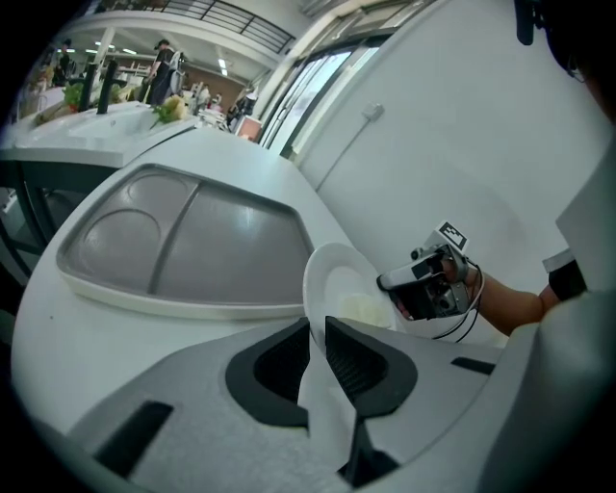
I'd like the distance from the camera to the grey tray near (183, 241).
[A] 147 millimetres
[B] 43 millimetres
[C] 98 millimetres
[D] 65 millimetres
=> A
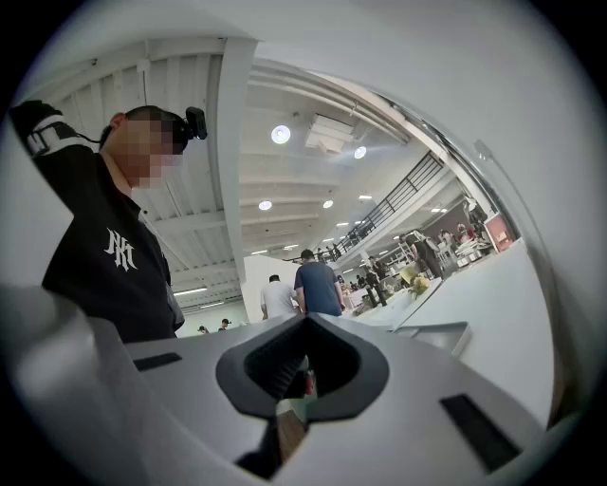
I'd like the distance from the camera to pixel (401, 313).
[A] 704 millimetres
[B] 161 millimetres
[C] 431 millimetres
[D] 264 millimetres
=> A
